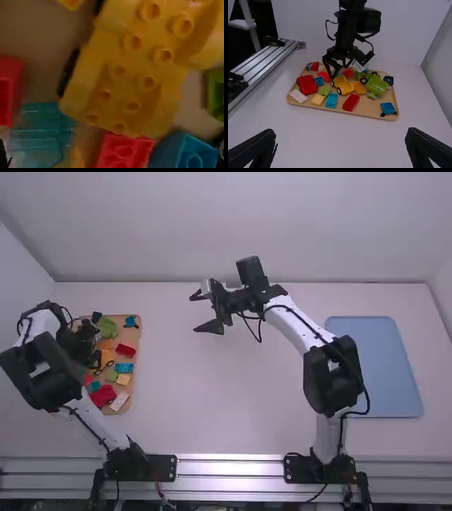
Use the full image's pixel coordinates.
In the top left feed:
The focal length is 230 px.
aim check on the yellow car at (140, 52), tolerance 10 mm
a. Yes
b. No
b. No
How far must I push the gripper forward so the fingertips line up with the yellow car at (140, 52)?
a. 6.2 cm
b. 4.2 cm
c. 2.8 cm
c. 2.8 cm
